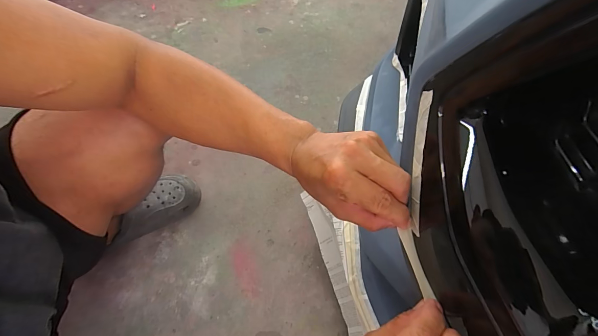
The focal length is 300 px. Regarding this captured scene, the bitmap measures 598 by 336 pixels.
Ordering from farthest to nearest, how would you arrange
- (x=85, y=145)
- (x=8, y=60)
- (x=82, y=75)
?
1. (x=85, y=145)
2. (x=82, y=75)
3. (x=8, y=60)

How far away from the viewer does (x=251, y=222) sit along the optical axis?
2.285 feet

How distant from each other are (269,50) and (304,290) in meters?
0.76

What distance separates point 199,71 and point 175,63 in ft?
0.08

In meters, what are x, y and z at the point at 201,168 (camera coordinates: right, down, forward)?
(-0.250, 0.002, 0.761)

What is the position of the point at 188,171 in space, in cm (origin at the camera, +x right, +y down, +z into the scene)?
(-28.0, 1.0, 75.6)

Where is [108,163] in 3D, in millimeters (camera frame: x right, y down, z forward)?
(-232, -6, 361)

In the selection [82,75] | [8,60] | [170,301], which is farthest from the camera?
[170,301]

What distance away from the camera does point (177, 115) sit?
1.015 feet

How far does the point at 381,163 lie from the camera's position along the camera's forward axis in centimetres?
24.5

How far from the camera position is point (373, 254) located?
0.41 meters

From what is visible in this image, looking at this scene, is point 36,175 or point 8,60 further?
point 36,175

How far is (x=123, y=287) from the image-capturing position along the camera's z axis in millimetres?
610

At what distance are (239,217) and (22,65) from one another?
1.726ft

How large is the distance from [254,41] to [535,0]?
3.220 feet

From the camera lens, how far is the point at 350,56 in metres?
0.99

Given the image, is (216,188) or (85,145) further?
(216,188)

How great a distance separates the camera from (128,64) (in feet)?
0.92

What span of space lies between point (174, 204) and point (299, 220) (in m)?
0.28

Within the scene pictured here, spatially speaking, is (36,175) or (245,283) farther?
(245,283)

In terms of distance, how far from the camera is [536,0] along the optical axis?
13.9 centimetres

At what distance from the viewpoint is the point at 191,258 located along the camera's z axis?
648 millimetres

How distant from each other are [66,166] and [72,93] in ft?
0.48
